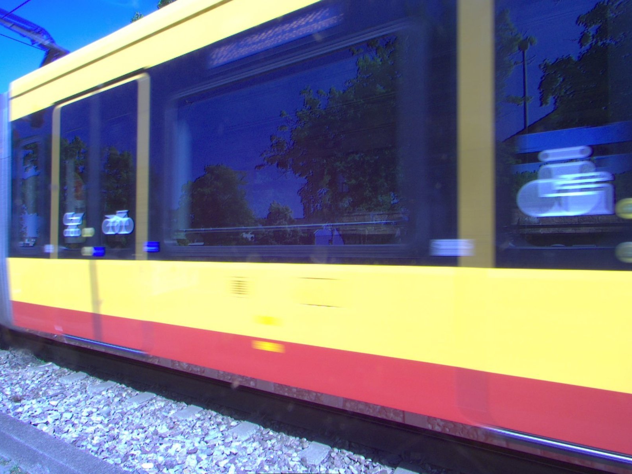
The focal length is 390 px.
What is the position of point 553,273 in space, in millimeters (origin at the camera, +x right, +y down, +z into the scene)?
(1065, 161, 1807)

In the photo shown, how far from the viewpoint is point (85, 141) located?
3.66 m

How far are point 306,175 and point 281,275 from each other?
0.64 meters

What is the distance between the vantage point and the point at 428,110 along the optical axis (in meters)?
2.05

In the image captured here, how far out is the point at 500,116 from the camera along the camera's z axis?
1.93 m

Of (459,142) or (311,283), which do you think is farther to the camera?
(311,283)

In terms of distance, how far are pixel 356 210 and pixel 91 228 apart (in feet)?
8.97

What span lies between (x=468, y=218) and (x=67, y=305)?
12.8 feet

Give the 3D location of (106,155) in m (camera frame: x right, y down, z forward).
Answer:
(-2.11, -0.79, 3.79)

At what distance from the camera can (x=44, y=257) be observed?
4.03 m

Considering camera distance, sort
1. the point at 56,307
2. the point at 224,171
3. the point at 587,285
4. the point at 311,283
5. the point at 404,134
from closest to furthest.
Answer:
the point at 587,285 → the point at 404,134 → the point at 311,283 → the point at 56,307 → the point at 224,171

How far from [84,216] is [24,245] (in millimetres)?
1342

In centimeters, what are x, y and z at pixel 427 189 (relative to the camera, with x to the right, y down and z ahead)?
(58, -24, 208)

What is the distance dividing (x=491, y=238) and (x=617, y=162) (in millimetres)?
562

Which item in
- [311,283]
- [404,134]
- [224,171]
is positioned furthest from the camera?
[224,171]

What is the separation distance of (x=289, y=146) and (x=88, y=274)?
251cm

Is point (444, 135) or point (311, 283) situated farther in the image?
point (311, 283)

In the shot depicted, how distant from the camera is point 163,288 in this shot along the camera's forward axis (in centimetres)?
310

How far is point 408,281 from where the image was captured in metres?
2.13

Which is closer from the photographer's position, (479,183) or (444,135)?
(479,183)

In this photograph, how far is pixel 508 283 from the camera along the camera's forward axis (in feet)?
6.31

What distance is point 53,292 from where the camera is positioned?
155 inches

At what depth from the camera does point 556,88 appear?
1883 millimetres
